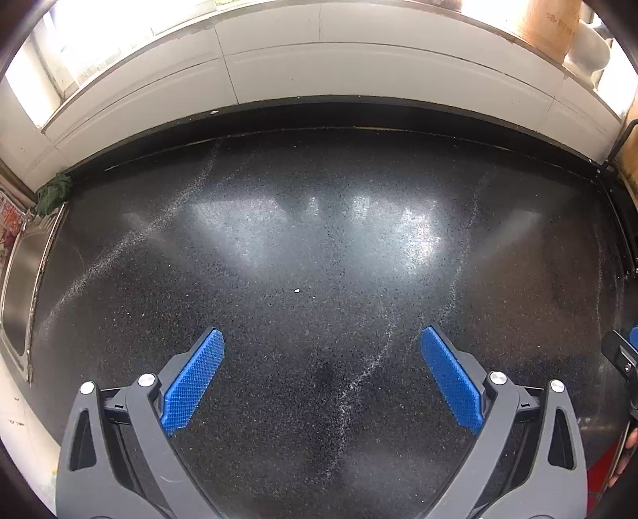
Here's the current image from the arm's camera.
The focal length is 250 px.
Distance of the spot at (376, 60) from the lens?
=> around 0.205 m
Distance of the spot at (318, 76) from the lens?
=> around 0.231 m
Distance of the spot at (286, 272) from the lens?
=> around 0.206 m
